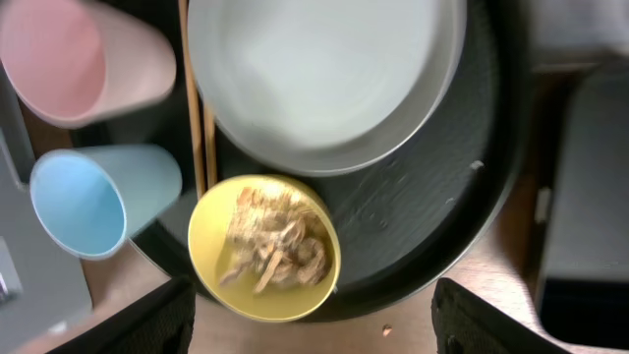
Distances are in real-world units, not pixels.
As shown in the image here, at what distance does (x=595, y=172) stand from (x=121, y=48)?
0.323 m

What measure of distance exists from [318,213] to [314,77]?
103 millimetres

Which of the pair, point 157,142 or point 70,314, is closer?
point 157,142

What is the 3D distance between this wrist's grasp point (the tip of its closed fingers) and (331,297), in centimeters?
21.3

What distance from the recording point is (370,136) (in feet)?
0.802

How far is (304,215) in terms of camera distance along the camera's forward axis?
0.260 meters

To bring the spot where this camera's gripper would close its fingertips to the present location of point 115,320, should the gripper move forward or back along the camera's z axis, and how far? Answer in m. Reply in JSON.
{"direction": "back", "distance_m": 0.029}

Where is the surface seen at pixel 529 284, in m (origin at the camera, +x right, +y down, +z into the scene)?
(0.170, 0.085, 0.246)

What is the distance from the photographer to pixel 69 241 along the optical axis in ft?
0.759

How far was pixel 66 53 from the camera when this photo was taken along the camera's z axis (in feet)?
0.658

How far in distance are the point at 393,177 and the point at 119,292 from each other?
0.329 meters

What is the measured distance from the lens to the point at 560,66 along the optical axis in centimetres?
20.6

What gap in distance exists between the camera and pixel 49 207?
0.753ft

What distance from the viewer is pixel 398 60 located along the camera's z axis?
22.4 cm

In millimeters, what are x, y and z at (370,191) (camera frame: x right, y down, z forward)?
(47, 12, 258)

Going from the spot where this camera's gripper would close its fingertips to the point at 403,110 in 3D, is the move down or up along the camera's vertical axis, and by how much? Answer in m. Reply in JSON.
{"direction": "up", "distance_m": 0.082}

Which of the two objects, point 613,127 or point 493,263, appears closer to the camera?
point 613,127

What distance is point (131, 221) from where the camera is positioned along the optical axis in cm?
21.9

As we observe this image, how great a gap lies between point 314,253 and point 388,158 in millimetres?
97

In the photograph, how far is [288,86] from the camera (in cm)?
24.9

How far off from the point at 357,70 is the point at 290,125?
0.219 feet

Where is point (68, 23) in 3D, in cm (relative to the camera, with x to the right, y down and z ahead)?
(-14.6, -9.2, 19.0)

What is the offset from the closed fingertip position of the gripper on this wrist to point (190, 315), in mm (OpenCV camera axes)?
(-35, 6, -3)

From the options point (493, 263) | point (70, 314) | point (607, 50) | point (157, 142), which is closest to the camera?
point (607, 50)

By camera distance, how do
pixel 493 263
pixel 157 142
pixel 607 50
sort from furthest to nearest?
1. pixel 157 142
2. pixel 493 263
3. pixel 607 50

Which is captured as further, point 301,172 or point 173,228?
point 173,228

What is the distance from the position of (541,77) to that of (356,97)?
0.409 feet
